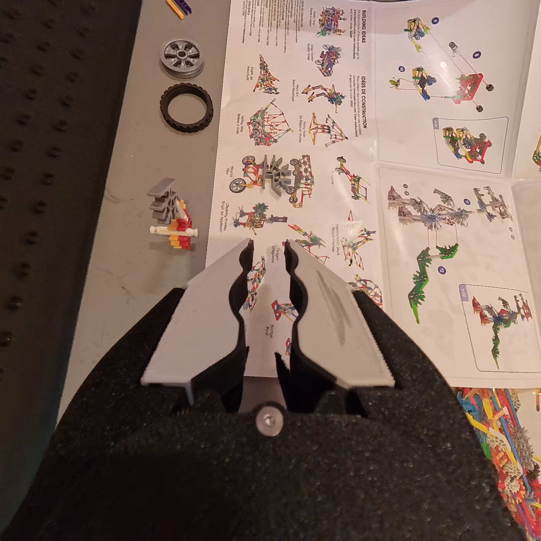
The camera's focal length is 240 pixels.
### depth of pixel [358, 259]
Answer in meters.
It's roughly 0.195 meters from the lens.

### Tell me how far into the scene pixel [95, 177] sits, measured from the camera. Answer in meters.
Around 0.183 meters.

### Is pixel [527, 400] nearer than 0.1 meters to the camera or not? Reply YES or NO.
NO

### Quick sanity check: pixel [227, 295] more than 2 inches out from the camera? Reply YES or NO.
YES

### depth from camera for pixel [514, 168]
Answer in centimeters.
Depth: 23.4 centimeters.

